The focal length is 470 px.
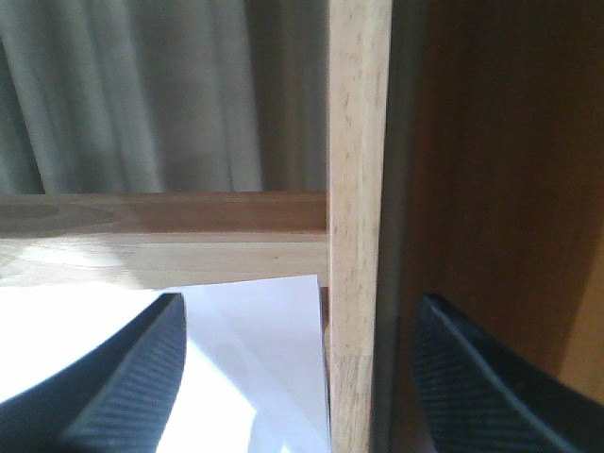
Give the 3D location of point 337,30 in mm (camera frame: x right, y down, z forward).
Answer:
(7, -37, 97)

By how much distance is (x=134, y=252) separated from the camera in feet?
1.104

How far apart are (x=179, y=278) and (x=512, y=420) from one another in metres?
0.281

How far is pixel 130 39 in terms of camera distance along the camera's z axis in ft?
1.764

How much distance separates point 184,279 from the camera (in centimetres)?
32.2

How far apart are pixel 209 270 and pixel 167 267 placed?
0.124 ft

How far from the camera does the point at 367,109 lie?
0.108 m

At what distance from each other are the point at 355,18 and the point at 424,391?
0.276 ft

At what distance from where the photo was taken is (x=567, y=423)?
0.211ft

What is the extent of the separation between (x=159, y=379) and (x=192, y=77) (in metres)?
0.513

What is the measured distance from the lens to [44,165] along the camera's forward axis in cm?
59.0

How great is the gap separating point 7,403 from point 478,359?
77mm

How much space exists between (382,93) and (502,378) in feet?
0.205

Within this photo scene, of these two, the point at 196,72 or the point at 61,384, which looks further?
the point at 196,72

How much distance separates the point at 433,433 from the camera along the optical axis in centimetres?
10.3

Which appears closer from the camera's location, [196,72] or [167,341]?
[167,341]

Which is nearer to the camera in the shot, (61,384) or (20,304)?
(61,384)

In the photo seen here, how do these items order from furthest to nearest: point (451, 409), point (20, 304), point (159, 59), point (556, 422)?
point (159, 59), point (20, 304), point (451, 409), point (556, 422)

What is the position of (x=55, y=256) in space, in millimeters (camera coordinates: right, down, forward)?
(-174, 32, 332)

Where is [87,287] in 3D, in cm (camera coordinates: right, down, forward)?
(-16.8, 6.0, 36.8)

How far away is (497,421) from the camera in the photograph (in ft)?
0.242

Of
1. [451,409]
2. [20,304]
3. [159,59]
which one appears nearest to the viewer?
[451,409]

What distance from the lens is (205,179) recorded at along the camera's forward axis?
0.621 m
